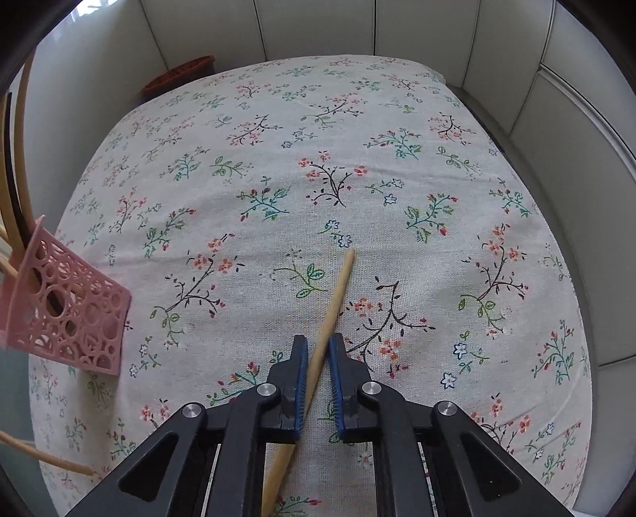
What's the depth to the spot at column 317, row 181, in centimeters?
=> ~16.9 cm
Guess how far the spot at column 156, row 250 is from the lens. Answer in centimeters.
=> ~16.0 cm
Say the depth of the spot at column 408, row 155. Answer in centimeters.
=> ~17.5 cm
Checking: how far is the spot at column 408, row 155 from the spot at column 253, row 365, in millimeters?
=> ~192 mm
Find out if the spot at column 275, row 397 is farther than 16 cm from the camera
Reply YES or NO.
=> NO
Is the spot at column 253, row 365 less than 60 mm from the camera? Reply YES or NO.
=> NO
